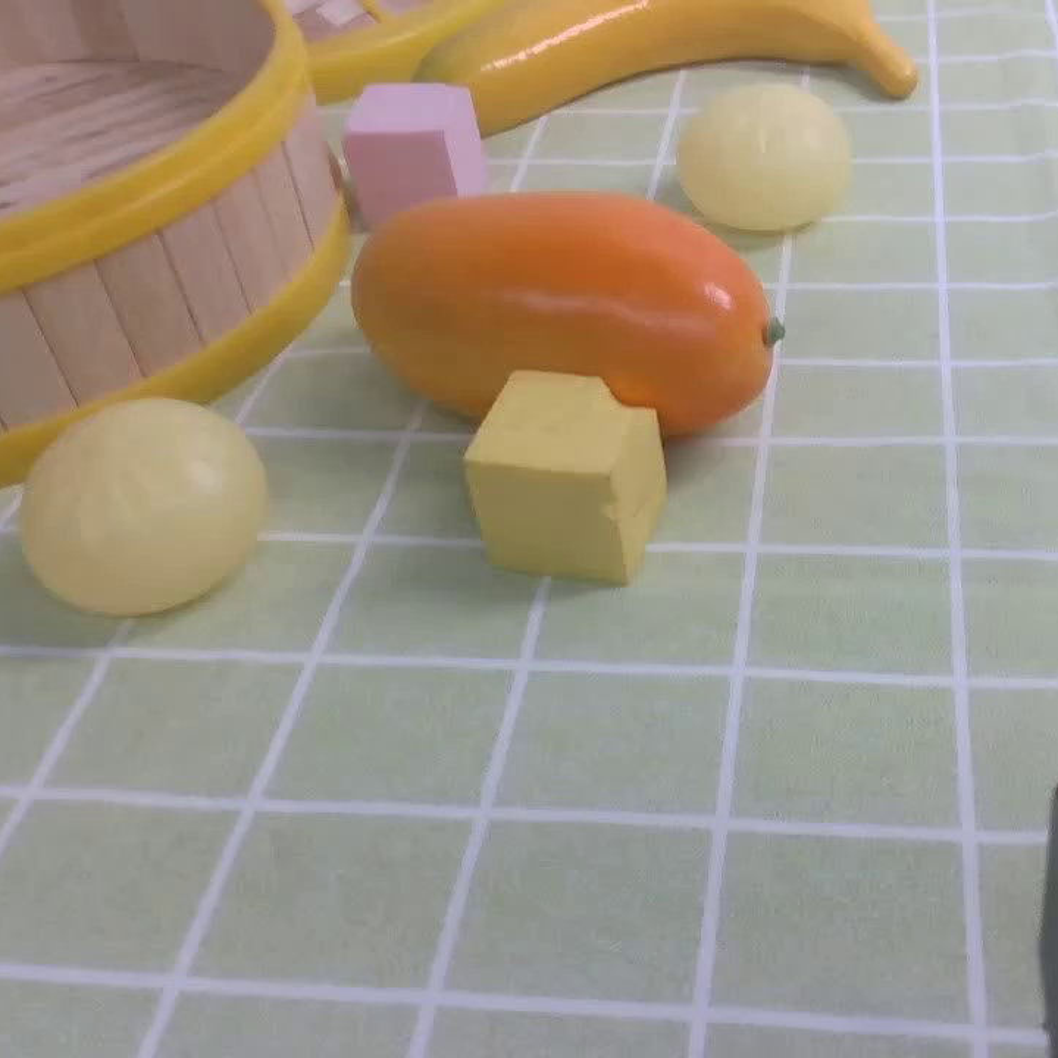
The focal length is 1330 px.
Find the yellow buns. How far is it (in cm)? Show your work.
Position in the image: (141, 506)
Opposite edges: (106, 406), (178, 608)
Span in pixels = sqrt((178 - 106)^2 + (608 - 406)^2) = 214 px
Physical span ≈ 4.9 cm
Depth = focal length * physical span / span in pixels = 1330 * 4.9 / 214 = 30.5 cm
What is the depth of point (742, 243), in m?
0.421
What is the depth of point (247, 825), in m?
0.270
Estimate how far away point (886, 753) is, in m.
0.271
